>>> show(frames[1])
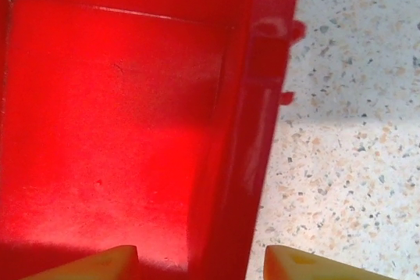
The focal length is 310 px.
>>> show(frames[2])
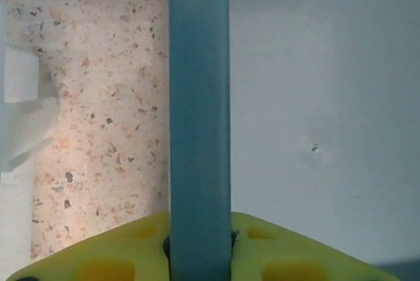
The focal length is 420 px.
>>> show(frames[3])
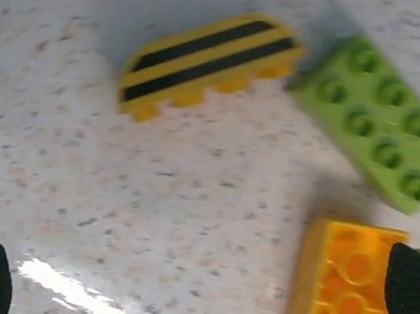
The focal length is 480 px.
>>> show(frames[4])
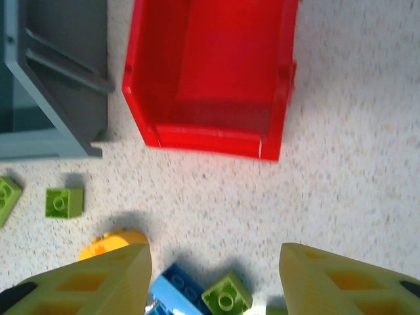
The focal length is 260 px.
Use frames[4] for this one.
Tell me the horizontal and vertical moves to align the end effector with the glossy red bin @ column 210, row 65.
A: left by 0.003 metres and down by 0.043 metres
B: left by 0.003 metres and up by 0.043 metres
B: left by 0.003 metres and up by 0.043 metres
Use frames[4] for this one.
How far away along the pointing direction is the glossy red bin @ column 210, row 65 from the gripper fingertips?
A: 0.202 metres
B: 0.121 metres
A: 0.202 metres
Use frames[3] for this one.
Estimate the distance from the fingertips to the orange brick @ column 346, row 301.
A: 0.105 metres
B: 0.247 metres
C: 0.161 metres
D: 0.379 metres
A: 0.105 metres
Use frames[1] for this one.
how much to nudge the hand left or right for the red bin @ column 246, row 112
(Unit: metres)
right by 0.009 metres
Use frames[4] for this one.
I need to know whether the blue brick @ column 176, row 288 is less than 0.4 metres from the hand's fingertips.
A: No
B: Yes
B: Yes
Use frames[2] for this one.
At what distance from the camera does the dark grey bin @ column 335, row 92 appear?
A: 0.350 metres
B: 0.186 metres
B: 0.186 metres
